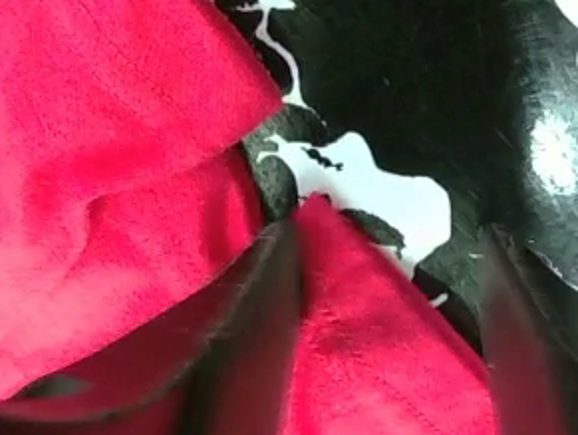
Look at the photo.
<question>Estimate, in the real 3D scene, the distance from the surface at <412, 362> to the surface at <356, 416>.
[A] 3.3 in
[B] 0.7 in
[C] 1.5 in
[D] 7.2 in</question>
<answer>B</answer>
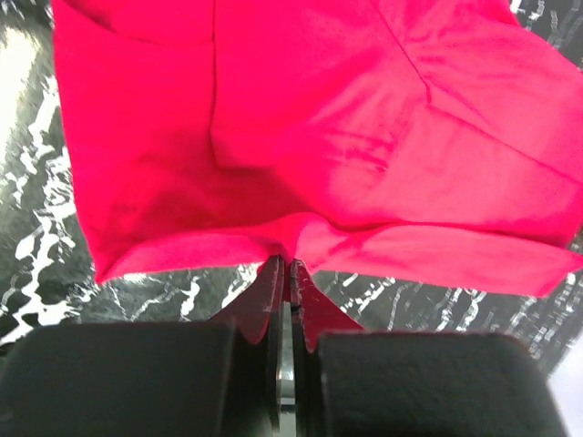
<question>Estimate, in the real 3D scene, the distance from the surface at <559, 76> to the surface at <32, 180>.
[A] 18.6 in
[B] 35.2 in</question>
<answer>A</answer>
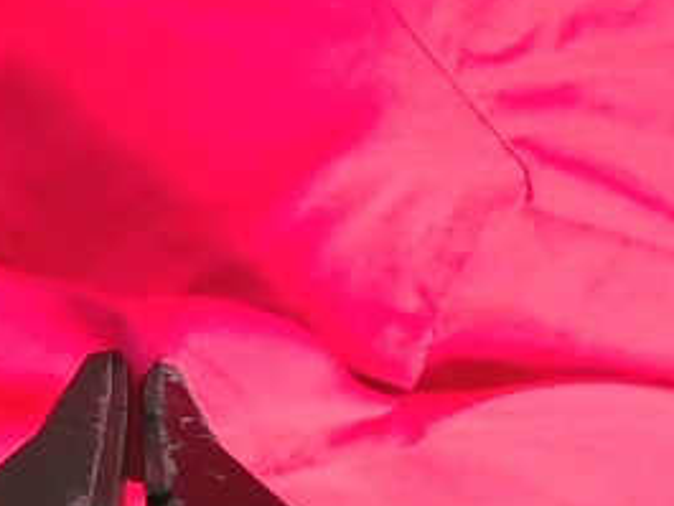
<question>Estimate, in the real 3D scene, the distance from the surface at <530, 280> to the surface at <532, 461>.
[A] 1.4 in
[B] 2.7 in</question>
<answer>B</answer>
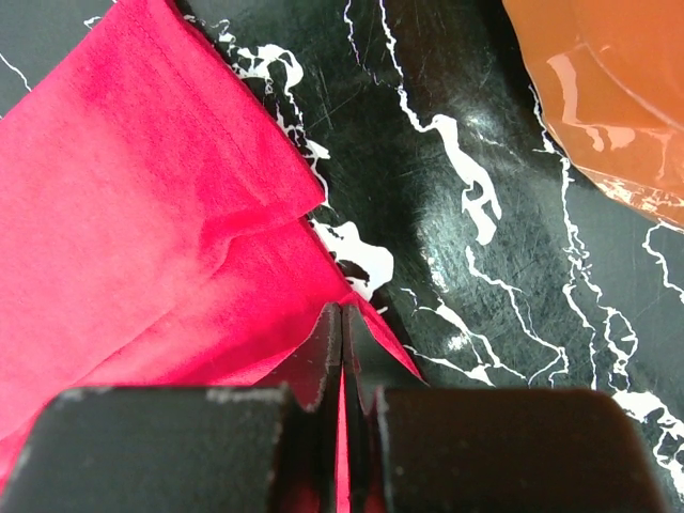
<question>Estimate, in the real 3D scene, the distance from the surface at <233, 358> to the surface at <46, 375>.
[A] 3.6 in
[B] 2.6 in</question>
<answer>A</answer>
